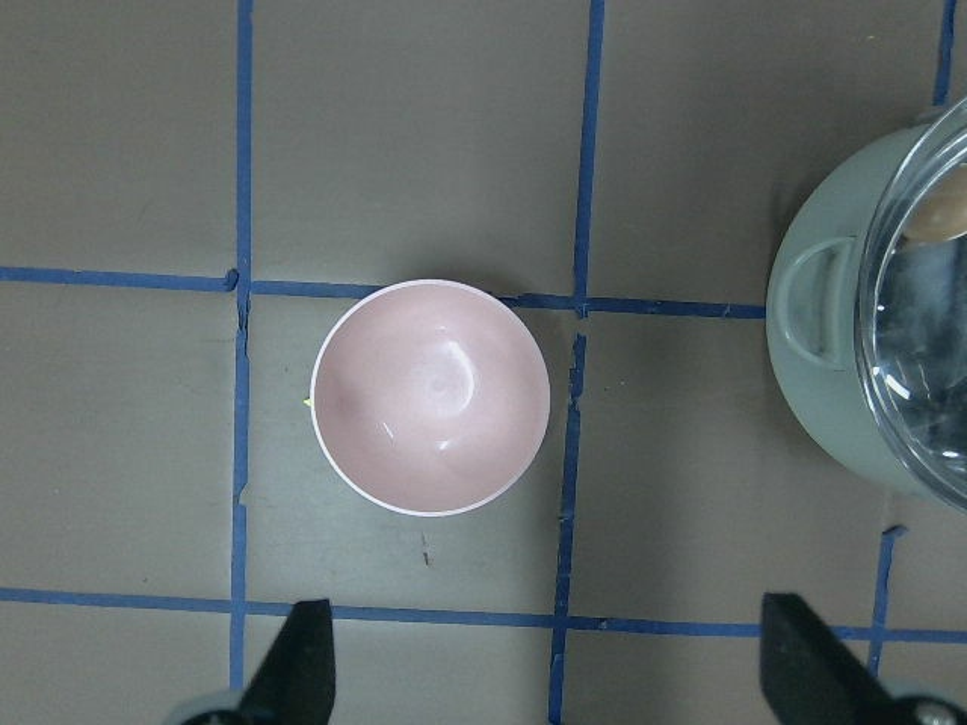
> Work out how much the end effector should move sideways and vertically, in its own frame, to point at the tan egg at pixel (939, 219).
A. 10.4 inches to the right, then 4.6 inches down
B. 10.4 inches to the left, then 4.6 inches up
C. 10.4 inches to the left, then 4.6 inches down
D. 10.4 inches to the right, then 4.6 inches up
D
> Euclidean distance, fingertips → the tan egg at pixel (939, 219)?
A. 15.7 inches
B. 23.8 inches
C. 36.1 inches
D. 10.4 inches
A
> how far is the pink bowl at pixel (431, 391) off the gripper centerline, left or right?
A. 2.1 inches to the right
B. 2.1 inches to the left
B
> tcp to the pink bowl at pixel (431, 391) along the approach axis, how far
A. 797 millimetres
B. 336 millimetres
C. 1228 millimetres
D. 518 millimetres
B
